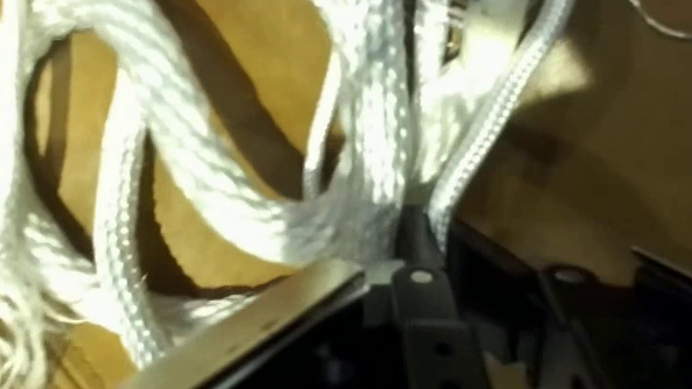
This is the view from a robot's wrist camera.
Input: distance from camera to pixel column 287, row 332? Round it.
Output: 11 cm
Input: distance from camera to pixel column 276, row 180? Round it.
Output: 20 cm
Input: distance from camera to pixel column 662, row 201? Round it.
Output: 18 cm
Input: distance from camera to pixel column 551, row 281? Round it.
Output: 12 cm
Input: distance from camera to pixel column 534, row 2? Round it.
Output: 16 cm
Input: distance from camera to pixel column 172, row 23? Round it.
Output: 19 cm
